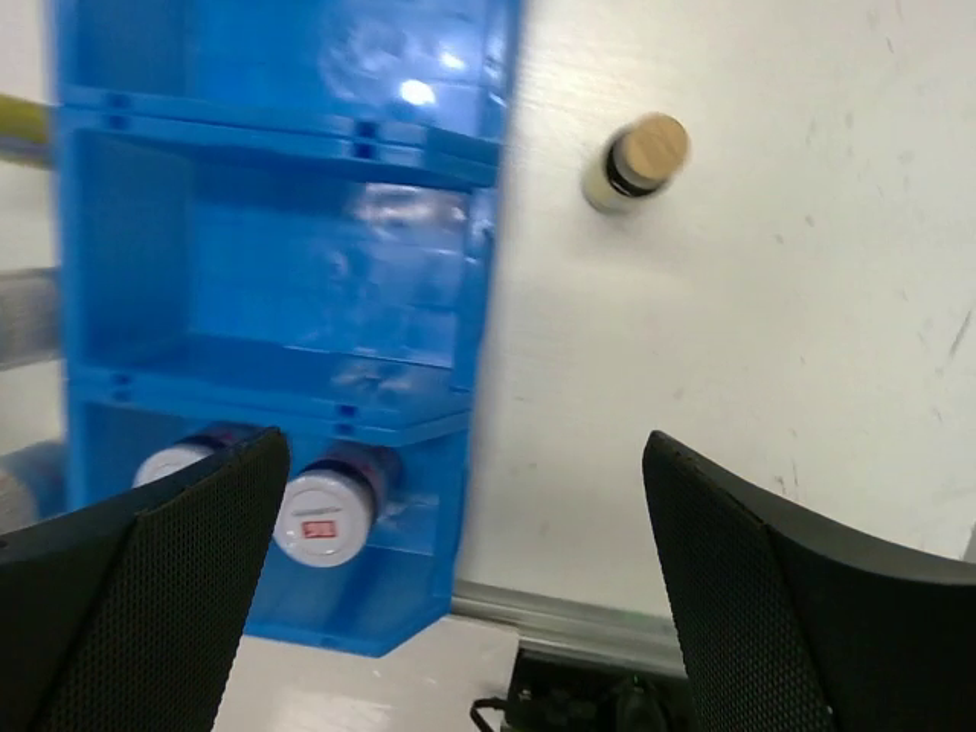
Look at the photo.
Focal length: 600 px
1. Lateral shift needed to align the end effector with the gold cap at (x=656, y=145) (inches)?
Right: 3.1 inches
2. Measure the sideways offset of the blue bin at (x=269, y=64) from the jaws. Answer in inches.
Left: 5.7 inches
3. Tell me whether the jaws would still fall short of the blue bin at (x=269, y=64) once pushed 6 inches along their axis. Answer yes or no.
Yes
